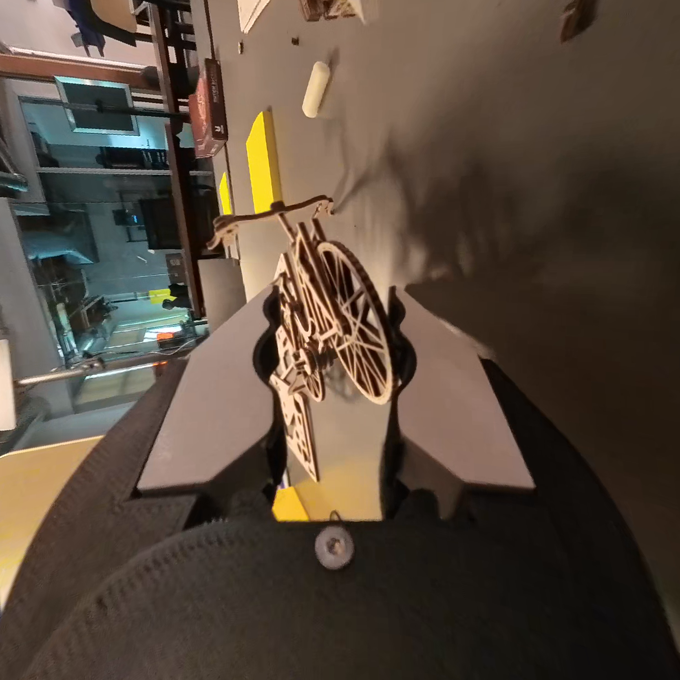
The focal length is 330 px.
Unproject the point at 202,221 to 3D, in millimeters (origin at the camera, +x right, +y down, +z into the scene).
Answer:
(-1188, -1029, 2758)

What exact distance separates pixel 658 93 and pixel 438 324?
70 mm

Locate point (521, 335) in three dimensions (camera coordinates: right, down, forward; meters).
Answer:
(0.056, -0.002, 0.101)

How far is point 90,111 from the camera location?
1612mm

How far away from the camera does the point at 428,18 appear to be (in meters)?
0.108

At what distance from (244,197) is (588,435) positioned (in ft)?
1.411

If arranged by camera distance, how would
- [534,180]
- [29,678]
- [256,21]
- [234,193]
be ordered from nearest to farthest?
[29,678], [534,180], [256,21], [234,193]

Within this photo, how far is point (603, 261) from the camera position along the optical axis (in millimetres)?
78

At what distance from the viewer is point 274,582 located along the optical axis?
0.048 metres

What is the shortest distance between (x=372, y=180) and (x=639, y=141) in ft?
0.348

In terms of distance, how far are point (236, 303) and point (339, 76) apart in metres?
0.511

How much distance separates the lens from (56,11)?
4.495 m

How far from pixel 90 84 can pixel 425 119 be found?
2.240m

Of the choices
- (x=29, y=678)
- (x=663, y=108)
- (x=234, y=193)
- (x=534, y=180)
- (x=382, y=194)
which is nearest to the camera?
(x=29, y=678)

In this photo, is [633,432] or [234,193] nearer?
[633,432]

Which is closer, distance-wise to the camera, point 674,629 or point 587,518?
point 587,518

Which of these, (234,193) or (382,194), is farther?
(234,193)

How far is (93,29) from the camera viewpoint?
5.846ft

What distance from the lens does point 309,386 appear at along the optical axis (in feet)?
0.813

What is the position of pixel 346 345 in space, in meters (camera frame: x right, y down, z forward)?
(0.002, 0.002, 0.133)

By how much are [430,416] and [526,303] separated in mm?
49

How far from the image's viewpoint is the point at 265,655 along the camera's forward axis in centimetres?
4.2

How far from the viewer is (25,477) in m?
0.439
